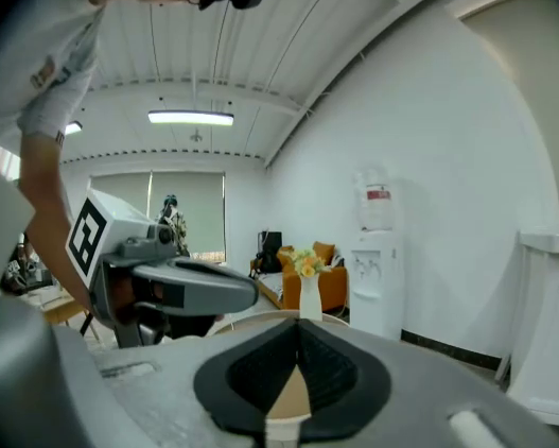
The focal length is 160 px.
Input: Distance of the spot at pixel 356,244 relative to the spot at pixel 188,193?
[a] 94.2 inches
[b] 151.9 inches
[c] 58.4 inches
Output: b
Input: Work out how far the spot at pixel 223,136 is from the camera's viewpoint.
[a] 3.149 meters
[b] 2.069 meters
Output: a
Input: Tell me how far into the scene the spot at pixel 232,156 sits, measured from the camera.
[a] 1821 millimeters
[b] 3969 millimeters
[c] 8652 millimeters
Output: b
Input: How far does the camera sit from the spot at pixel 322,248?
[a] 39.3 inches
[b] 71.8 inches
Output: b
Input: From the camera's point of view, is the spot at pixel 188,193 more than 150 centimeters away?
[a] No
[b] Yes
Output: b
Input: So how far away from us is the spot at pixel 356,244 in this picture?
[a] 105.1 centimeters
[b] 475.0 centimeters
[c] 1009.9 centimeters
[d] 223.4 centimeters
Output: a
